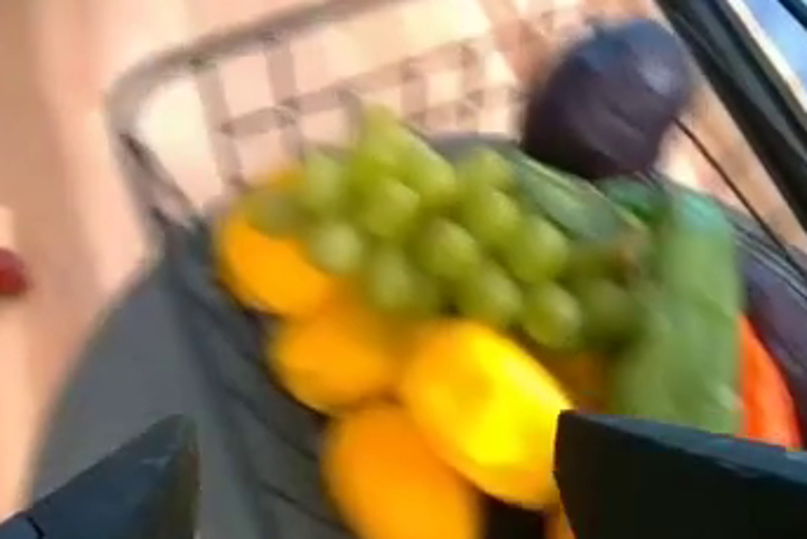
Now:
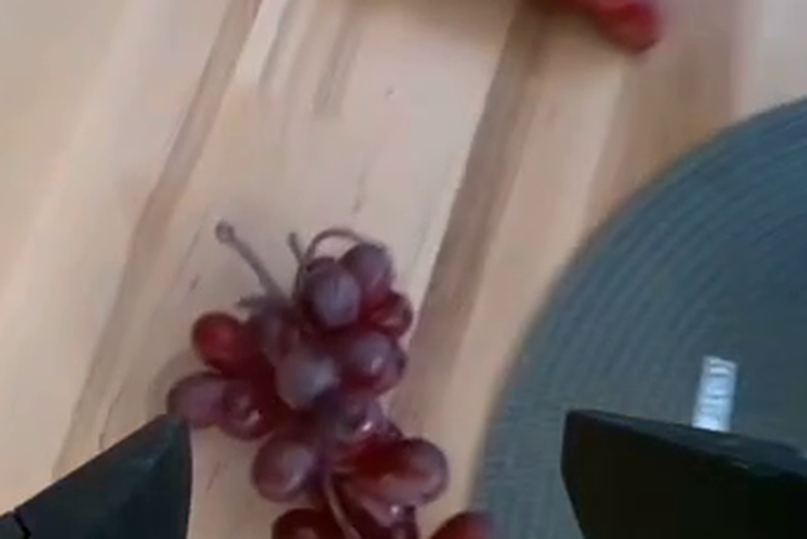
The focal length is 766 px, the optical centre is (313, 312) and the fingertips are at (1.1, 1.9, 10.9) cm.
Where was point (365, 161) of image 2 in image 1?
out of view
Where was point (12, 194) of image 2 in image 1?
out of view
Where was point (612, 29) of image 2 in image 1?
out of view
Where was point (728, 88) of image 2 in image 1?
[96, 282]
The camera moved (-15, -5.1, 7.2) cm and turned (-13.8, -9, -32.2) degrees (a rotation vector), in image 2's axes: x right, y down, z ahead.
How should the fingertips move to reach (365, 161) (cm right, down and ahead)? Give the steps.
In image 1: out of view, so can't triangulate
Estimated depth ≈ 26.2 cm
Right of the camera = (x − centre x) × depth ÷ focal length = (365 − 313) × 26.2 ÷ 766 = 1.8 cm
Down from the camera = (y − centre y) × depth ÷ focal length = (161 − 312) × 26.2 ÷ 766 = -5.2 cm
From the fingertips = (right, down, depth) − fingertips = (1.8, -5.2, 26.2) − (1.1, 1.9, 10.9) = (0.7, -7.1, 15.3) cm
Between the fingers? no
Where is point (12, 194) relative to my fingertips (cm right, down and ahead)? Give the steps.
In image 1: out of view, so can't triangulate
Estimated depth ≈ 25.6 cm
Right of the camera = (x − centre x) × depth ÷ focal length = (12 − 313) × 25.6 ÷ 766 = -10.1 cm
Down from the camera = (y − centre y) × depth ÷ focal length = (194 − 312) × 25.6 ÷ 766 = -3.9 cm
From the fingertips = (right, down, depth) − fingertips = (-10.1, -3.9, 25.6) − (1.1, 1.9, 10.9) = (-11.2, -5.8, 14.7) cm
Between the fingers? no
